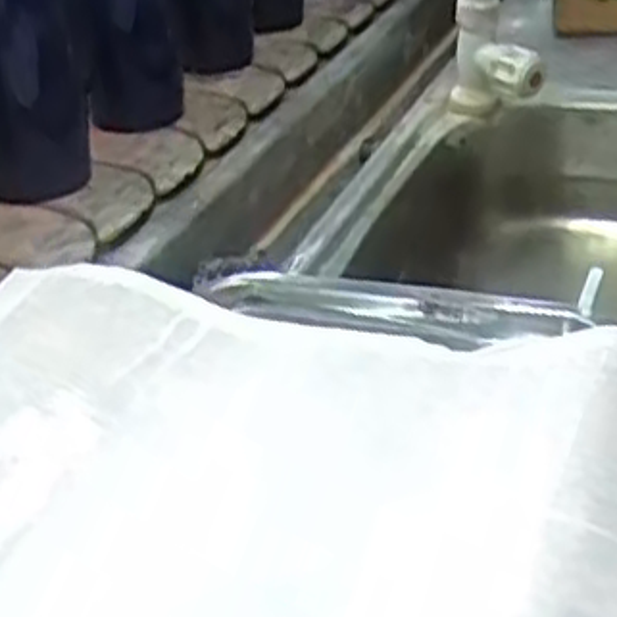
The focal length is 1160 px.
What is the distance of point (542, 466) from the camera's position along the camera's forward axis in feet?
1.70

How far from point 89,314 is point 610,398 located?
0.29 m

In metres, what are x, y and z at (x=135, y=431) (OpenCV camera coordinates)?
(-0.086, 0.061, 0.594)

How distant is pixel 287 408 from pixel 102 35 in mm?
459

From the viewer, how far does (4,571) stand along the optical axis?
20.36 inches

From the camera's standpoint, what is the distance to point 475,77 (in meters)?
0.99

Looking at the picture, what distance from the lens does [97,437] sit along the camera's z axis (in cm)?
58.4

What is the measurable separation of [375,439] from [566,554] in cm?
12.6

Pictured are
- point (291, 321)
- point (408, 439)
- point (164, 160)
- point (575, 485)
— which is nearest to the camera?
point (575, 485)

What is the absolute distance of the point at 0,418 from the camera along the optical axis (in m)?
0.58

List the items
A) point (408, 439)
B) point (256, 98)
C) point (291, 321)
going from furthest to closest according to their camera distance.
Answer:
1. point (256, 98)
2. point (291, 321)
3. point (408, 439)

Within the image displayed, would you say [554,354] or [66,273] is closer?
[554,354]

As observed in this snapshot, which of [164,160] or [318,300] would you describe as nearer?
[318,300]

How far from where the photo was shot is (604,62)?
3.893 feet

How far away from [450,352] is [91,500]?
208mm

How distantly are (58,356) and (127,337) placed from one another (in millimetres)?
40

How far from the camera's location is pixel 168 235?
0.74m

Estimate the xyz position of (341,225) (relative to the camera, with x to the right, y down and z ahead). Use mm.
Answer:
(23, -59, 828)

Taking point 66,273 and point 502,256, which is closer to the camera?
point 66,273

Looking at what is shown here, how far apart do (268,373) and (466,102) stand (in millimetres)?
467

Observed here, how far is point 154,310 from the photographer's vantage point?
2.202 ft

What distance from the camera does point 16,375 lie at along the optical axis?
0.61 m

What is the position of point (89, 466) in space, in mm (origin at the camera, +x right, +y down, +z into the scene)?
(-104, 75, 569)
